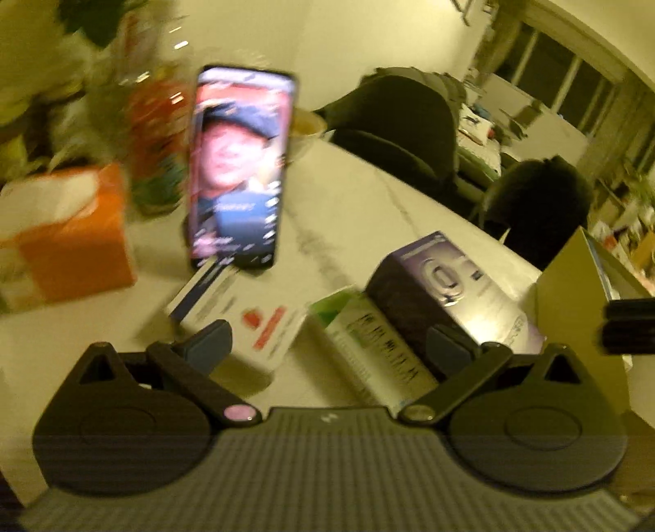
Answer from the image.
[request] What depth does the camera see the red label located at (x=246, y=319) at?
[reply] 18.5 centimetres, roughly.
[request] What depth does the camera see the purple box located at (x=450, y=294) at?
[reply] 20.3 centimetres, roughly.
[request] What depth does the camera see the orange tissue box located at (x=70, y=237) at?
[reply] 14.2 centimetres, roughly.
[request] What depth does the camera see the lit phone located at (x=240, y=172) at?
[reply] 20.9 centimetres, roughly.
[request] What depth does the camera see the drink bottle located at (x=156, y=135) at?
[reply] 20.0 centimetres, roughly.
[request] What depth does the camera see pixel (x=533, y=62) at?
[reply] 289.0 centimetres, roughly.
